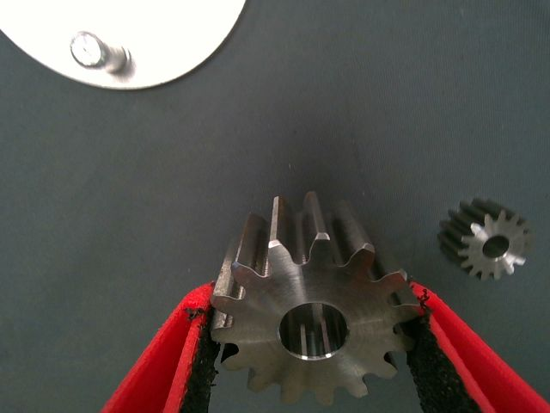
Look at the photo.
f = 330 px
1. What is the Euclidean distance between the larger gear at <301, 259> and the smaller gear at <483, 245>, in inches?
6.0in
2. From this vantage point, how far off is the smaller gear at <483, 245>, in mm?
182mm
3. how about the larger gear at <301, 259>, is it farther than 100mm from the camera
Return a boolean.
false
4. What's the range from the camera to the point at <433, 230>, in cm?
20.1cm
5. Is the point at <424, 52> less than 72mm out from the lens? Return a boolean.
false
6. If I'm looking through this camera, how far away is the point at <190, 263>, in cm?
20.6cm
